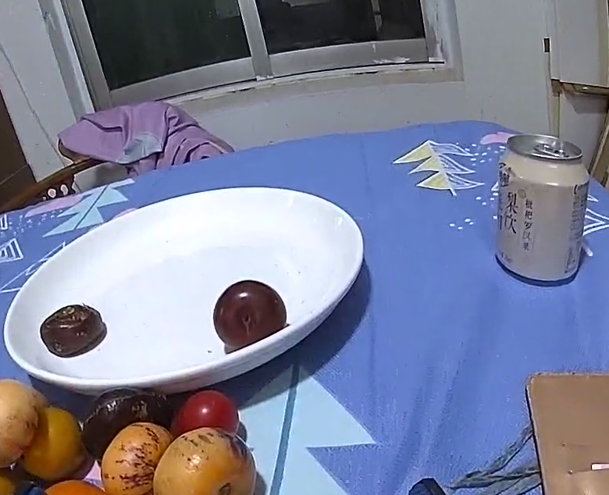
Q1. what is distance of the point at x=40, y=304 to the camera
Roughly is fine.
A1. 13 inches

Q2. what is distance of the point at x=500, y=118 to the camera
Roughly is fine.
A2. 54 inches

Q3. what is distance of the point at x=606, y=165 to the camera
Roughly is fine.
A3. 49 inches

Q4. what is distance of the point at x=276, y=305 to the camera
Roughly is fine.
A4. 10 inches

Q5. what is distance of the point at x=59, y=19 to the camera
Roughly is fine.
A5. 50 inches

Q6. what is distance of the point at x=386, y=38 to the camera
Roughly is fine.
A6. 55 inches

